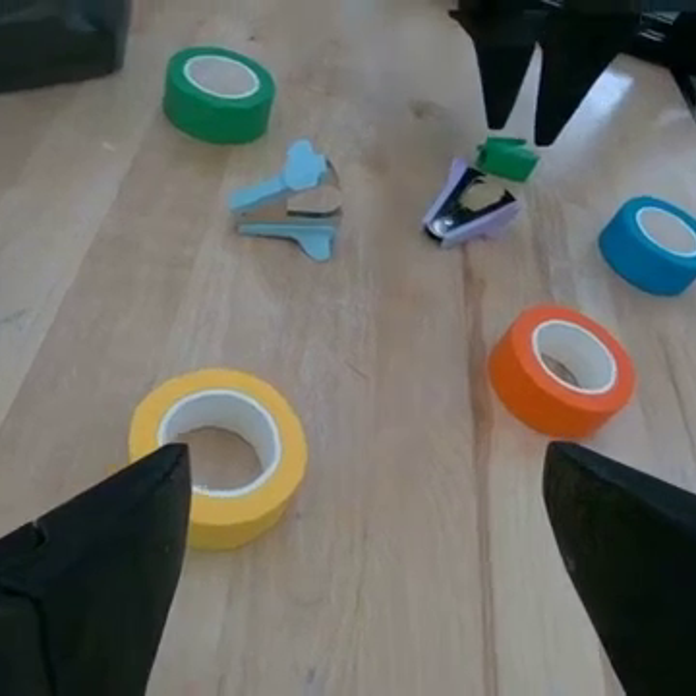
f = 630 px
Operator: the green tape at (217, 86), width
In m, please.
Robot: 0.060 metres.
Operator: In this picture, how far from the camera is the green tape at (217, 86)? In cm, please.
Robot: 35.2 centimetres.
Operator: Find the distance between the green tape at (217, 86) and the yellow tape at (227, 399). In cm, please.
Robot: 20.8 centimetres.
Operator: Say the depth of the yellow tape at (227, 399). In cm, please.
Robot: 23.1 centimetres.
